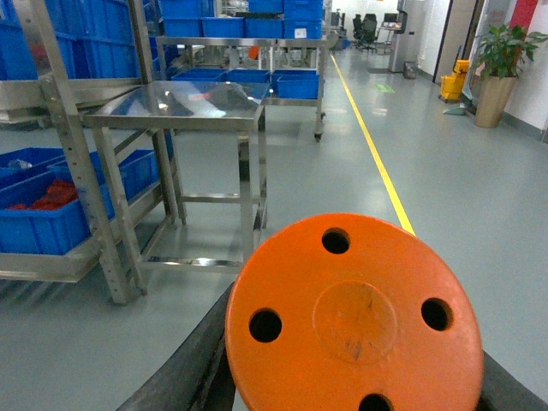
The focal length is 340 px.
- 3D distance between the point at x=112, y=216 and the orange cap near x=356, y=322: 1542 mm
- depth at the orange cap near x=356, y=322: 65 mm
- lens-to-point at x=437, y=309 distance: 68 mm
